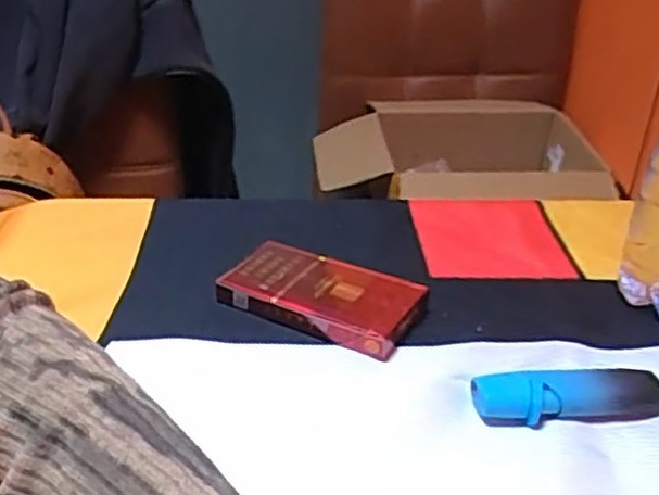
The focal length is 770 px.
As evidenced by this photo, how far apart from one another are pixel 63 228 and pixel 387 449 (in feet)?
1.02

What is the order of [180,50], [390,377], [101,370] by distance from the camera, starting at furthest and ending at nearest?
[180,50], [390,377], [101,370]

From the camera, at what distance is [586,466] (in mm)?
327

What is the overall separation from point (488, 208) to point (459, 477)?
22.9cm

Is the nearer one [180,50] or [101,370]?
[101,370]

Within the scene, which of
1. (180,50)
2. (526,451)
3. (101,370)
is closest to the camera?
(101,370)

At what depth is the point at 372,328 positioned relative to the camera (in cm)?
38.7

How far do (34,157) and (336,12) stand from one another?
2.506 feet

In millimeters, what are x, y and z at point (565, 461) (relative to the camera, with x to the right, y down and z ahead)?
(96, 89, 328)

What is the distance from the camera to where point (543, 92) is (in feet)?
4.17

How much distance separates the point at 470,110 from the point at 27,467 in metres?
1.13

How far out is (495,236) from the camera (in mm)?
501

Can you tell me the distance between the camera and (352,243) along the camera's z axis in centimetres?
50.7

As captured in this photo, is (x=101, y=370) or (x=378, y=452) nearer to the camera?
(x=101, y=370)

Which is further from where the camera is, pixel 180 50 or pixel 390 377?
pixel 180 50

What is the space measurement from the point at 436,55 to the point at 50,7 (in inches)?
31.05

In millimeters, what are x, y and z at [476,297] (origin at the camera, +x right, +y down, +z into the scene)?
(81, 29, 447)

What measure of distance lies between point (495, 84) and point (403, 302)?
0.99 meters

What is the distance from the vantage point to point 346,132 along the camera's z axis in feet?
3.96

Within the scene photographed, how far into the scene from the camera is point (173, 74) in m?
0.87

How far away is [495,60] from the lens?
1.39 meters

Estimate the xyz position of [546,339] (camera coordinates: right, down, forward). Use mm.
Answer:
(107, 47, 399)

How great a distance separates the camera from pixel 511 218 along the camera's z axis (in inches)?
20.37
